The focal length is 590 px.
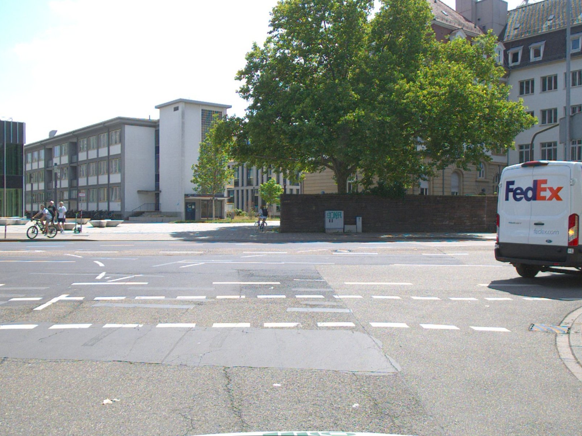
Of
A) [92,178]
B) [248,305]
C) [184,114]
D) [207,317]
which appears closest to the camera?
[207,317]

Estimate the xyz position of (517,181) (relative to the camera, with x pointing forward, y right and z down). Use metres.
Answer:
(12.89, 4.93, -0.75)

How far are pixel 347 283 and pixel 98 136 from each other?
221 ft

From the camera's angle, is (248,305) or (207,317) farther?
(248,305)

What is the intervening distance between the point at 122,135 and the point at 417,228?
41.8 metres

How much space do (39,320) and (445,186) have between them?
49.9 m

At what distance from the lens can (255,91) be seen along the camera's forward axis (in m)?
36.5

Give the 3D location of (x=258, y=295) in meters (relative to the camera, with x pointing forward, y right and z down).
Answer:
(10.37, -0.59, 1.30)

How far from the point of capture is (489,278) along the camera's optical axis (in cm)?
1353

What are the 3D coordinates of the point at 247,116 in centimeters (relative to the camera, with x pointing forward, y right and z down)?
(3962, -293, -657)

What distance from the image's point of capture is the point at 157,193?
70104 mm

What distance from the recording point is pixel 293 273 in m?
14.2

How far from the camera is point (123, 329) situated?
24.3 ft

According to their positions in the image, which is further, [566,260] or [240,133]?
[240,133]

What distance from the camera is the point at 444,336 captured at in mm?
7296

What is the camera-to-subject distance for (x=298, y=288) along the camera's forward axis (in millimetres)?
11319

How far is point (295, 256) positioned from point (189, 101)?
50030 mm

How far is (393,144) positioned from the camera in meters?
32.4

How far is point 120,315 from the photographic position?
330 inches

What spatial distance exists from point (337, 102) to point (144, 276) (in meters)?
23.2

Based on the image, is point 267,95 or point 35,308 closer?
point 35,308

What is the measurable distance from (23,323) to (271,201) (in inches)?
2837

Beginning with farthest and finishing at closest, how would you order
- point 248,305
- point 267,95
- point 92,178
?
1. point 92,178
2. point 267,95
3. point 248,305
